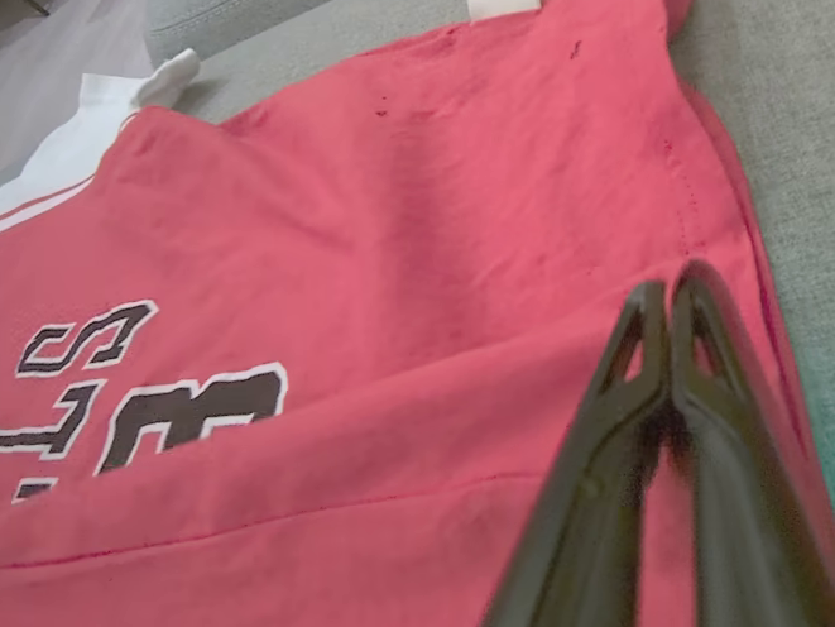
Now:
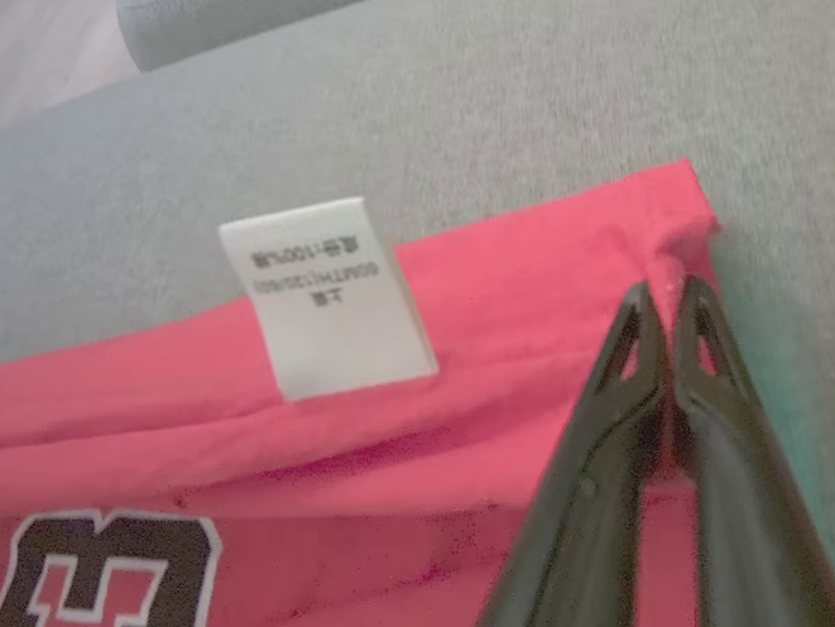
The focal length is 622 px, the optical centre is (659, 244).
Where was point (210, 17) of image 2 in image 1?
[233, 28]
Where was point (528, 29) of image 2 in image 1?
out of view
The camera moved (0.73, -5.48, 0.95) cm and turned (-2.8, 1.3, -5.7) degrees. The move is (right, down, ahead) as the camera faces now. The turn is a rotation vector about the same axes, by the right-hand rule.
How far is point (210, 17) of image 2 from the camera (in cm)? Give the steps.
Same point in image 1: (233, 28)
Lens distortion: too large to triangulate
Depth ≈ 43.7 cm
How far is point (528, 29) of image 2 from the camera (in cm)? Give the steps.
Same point in image 1: out of view, so can't triangulate
Depth ≈ 24.0 cm
